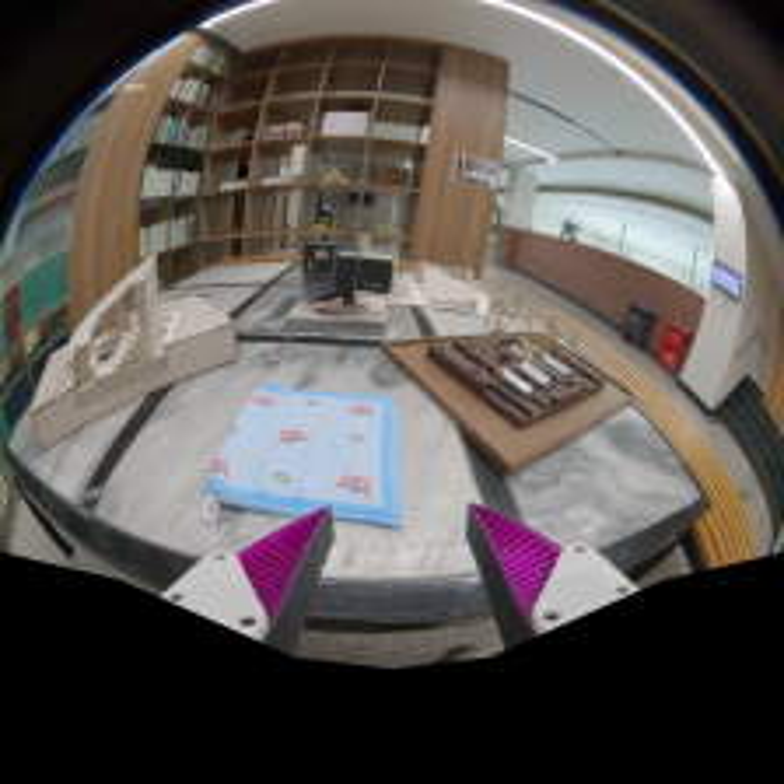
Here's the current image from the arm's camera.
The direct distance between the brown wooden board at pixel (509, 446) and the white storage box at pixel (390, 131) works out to 3183 millimeters.
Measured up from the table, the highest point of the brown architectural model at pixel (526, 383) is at 53 millimeters.
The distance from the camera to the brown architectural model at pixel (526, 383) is 598 millimeters.
